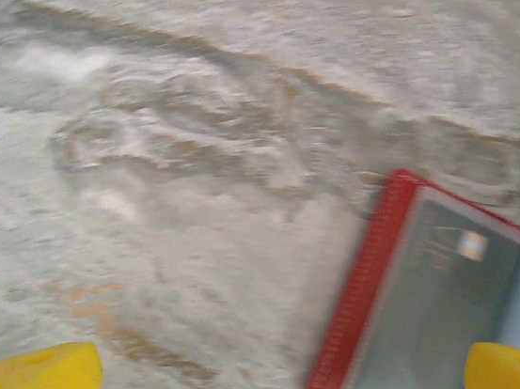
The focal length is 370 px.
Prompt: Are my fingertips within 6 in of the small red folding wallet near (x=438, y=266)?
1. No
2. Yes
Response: 2

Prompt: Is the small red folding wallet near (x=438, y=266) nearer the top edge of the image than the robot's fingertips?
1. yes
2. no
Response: 1

